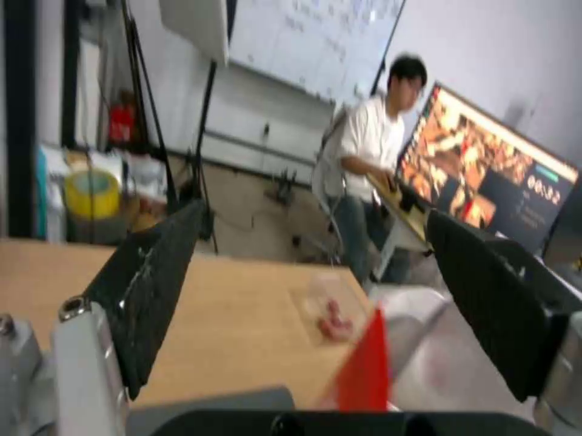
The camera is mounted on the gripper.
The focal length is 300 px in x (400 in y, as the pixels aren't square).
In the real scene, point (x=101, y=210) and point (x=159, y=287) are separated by 0.8 m, point to point.
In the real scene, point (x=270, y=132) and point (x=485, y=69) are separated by 2.6 m, point to point.
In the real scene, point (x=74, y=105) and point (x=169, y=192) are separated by 1.1 m, point to point.
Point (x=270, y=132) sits 3.0 m from the camera.
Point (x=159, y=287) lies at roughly 0.1 m from the camera.
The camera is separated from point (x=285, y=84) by 2.9 m.
